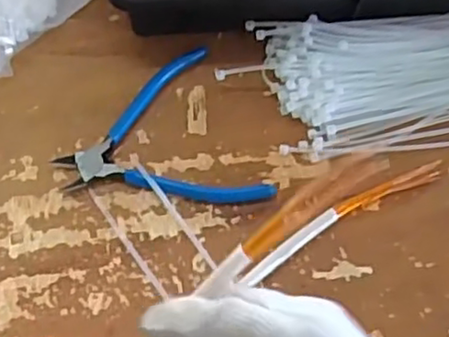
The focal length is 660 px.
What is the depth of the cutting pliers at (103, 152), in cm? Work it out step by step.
Edge pixels: (67, 187), (277, 187)
Actual size across the view ≈ 14.8 cm
Size in the image = 277 - 67 = 210 px
Depth = focal length * actual size / size in the image = 660 * 14.8 / 210 = 46.5 cm
